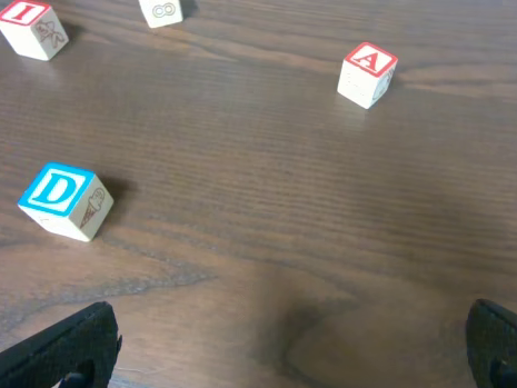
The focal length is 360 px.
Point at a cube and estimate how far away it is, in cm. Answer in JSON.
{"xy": [65, 200], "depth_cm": 18.9}
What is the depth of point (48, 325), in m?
0.186
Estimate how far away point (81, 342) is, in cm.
8.4
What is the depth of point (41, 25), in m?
0.271
